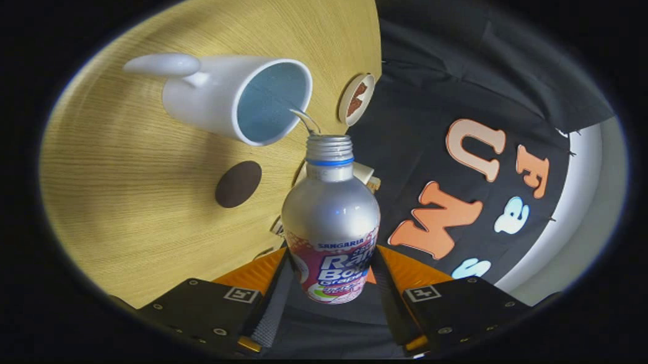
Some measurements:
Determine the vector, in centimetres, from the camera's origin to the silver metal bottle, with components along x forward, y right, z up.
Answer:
10.6, 0.2, -2.1
